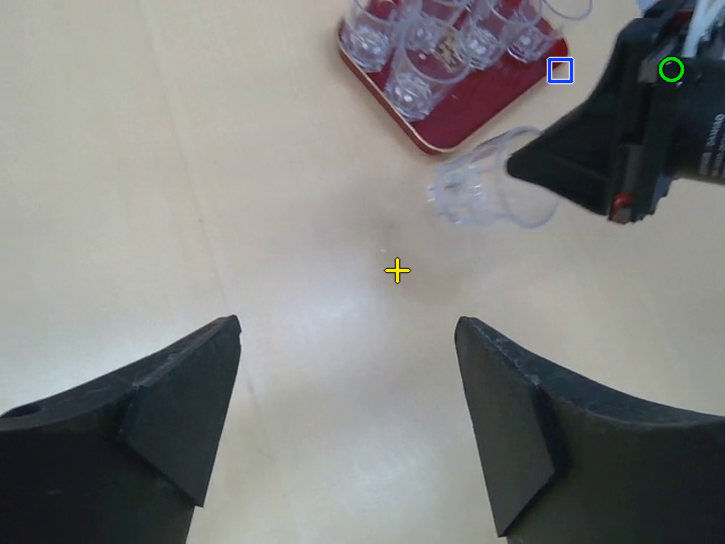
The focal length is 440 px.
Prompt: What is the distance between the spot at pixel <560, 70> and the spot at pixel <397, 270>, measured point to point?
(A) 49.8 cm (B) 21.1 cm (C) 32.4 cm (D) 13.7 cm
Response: (C)

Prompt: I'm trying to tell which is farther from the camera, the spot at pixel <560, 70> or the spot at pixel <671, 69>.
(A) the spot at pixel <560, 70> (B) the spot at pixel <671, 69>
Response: (A)

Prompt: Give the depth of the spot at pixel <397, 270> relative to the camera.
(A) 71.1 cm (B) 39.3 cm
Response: (B)

